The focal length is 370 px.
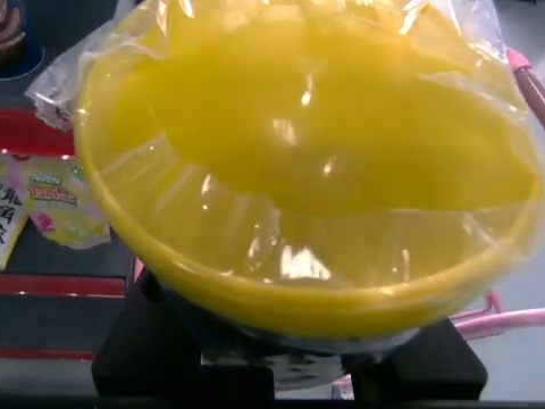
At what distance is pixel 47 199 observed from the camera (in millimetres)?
559

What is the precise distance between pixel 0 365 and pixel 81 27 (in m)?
1.028

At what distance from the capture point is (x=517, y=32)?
2956 millimetres

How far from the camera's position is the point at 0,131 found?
28.8cm

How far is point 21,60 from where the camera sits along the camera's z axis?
28.2cm

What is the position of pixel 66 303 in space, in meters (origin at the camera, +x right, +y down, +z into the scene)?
(-0.550, 0.265, 0.938)

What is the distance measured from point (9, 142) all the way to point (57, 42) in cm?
10.5

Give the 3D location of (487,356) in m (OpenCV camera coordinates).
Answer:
(0.809, 0.576, 1.497)

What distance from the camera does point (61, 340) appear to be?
90.8 cm

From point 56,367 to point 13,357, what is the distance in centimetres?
11.5

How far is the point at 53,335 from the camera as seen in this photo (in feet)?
2.971

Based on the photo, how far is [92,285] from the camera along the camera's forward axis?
0.644 m

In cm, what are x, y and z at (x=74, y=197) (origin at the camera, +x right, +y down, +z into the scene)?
(-30.9, -1.1, 54.9)

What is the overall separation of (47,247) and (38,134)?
1.371ft

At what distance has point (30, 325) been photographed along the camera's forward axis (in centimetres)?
89.9

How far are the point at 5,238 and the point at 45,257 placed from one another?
7.5cm

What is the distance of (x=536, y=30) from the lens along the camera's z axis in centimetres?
304.3

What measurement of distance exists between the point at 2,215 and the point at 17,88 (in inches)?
17.29
